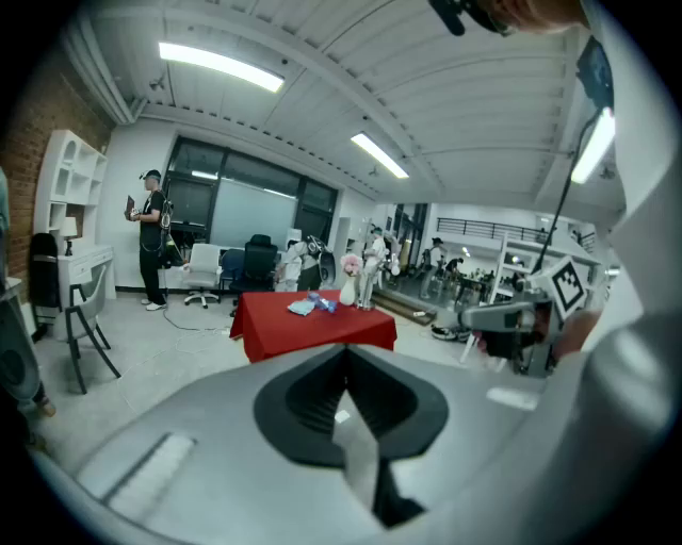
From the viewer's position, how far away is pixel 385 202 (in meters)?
4.464

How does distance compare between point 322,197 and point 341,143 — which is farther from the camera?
point 322,197

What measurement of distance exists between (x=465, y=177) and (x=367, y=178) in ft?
7.212

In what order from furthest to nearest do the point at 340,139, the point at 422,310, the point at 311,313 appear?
1. the point at 422,310
2. the point at 340,139
3. the point at 311,313

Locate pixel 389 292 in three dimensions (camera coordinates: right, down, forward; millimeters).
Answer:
(1227, 682, 4125)

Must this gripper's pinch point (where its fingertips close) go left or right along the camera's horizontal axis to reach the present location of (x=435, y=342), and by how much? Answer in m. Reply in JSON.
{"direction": "right", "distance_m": 1.505}

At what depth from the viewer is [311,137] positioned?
232.9 cm

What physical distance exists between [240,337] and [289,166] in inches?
130.24

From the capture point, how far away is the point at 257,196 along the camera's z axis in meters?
2.826

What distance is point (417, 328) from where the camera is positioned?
9.035ft

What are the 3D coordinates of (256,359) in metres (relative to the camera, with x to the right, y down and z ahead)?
(-0.372, 0.400, 0.588)

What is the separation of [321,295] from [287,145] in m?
2.982

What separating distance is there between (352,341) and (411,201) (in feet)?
13.486

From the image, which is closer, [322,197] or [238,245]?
[238,245]

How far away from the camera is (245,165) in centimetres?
252.9

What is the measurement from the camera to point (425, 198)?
3544 millimetres

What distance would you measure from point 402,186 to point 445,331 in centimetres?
339.1

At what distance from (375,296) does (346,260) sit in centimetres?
340.4

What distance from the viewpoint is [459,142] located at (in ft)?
5.170

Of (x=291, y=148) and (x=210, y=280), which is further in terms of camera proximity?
(x=291, y=148)

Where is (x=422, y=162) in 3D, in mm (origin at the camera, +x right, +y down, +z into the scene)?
(1303, -1709, 2215)

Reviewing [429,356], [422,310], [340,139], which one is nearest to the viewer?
[429,356]

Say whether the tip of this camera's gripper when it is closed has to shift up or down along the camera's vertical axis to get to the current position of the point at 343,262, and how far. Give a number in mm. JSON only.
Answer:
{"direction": "up", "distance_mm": 79}

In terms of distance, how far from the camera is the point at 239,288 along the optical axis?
6.012ft

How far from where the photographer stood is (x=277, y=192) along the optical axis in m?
3.095

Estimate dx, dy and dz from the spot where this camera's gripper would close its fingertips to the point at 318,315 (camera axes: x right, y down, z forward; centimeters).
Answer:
(-14.3, 21.6, 74.2)

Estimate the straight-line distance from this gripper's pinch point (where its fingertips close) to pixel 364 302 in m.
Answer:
1.005
